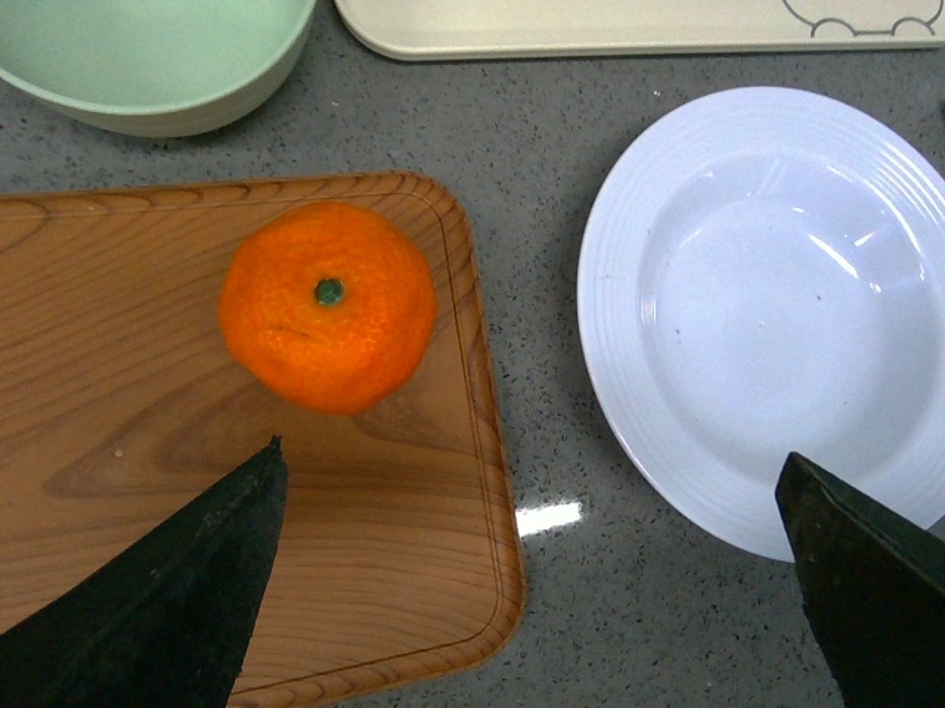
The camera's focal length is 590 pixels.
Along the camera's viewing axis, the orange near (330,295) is 17.9 cm out.
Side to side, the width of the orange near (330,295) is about 6.7 cm.
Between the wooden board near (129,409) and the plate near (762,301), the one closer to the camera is the wooden board.
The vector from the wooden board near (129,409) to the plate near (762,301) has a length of 28.9 cm.
